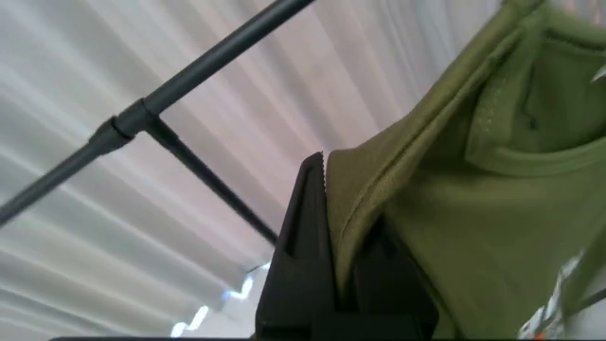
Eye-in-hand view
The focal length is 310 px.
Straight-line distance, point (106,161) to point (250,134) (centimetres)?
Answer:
49.2
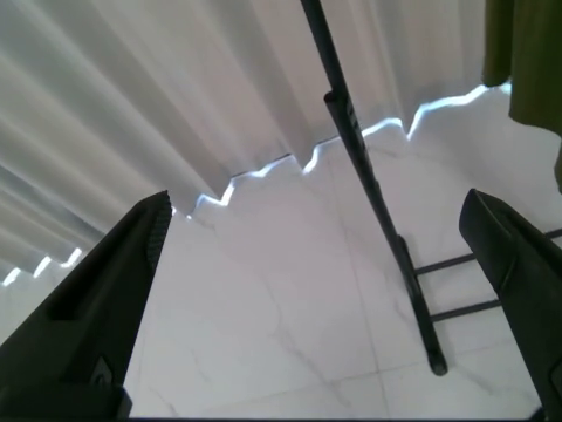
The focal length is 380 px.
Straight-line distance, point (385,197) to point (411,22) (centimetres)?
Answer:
54.8
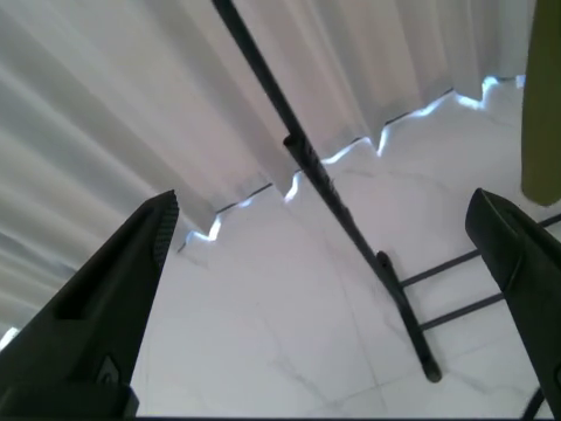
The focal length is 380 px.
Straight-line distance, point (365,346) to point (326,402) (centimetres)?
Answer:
18.2
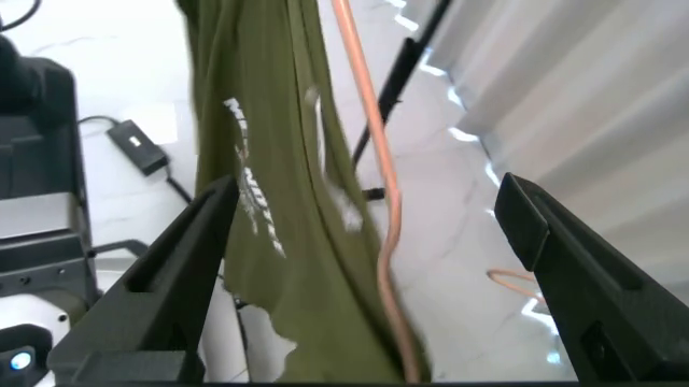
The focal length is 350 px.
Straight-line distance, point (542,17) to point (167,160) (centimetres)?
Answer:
131.0
